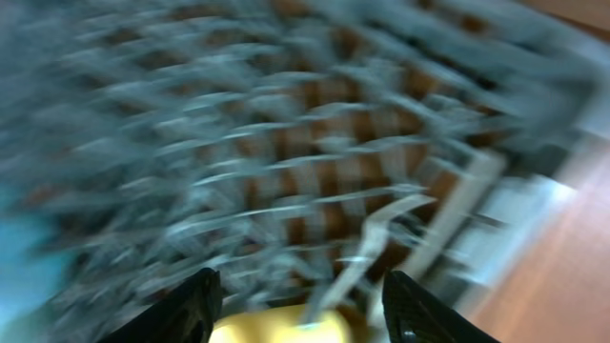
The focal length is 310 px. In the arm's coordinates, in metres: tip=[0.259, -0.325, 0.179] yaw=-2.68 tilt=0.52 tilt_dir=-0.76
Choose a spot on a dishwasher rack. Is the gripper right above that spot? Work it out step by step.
Dishwasher rack: pixel (285, 143)
Where the gripper would land: (343, 223)
Error right in the image ≈ -0.052 m
Error up in the image ≈ 0.072 m
Image right, in the arm's axes = (cos(yaw), sin(yaw)) = (cos(-2.68), sin(-2.68)) = (-0.895, -0.445)
Image up, in the arm's axes = (-sin(yaw), cos(yaw)) = (0.445, -0.895)
Move = error right * image right + error up * image up = -0.052 * (-0.895, -0.445) + 0.072 * (0.445, -0.895) = (0.079, -0.041) m
Goal = tip + move = (0.259, -0.325) + (0.079, -0.041) = (0.338, -0.366) m
Distance to move = sqrt(0.079^2 + (-0.041)^2) = 0.089 m
Lined up (within 0.02 m)? 0.089 >= 0.02, so no
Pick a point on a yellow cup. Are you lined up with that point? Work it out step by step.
Yellow cup: pixel (276, 328)
Where the gripper would land: (343, 223)
Error right in the image ≈ -0.037 m
Error up in the image ≈ -0.060 m
Image right, in the arm's axes = (cos(yaw), sin(yaw)) = (cos(-2.68), sin(-2.68)) = (-0.895, -0.445)
Image up, in the arm's axes = (-sin(yaw), cos(yaw)) = (0.445, -0.895)
Move = error right * image right + error up * image up = -0.037 * (-0.895, -0.445) + (-0.060) * (0.445, -0.895) = (0.006, 0.070) m
Goal = tip + move = (0.259, -0.325) + (0.006, 0.070) = (0.265, -0.255) m
Distance to move = sqrt(0.006^2 + 0.070^2) = 0.070 m
Lined up (within 0.02 m)? 0.070 >= 0.02, so no
